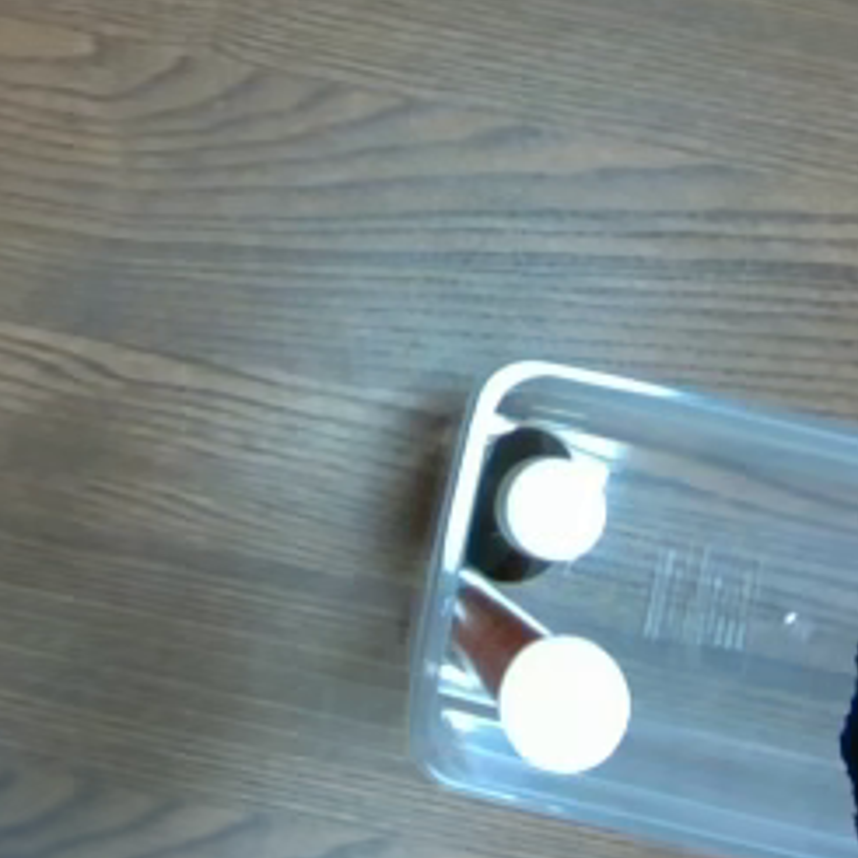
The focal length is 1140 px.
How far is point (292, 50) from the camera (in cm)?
47.0
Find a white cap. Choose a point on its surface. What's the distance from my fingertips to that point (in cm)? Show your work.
Where the fingertips would meet: at (292, 671), depth ≈ 9.5 cm
White cap: at (565, 698), depth ≈ 29.7 cm
Forward = object depth − fingertip depth = 29.7 − 9.5 = 20.2 cm
Right of the fingertips ≈ 6.9 cm
Down from the fingertips ≈ 7.9 cm
Straight-line distance = √(forward² + right² + down²) = √(20.2² + 6.9² + 7.9²) = 22.8 cm
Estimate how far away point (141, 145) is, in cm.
46.0
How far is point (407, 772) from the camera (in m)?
0.426
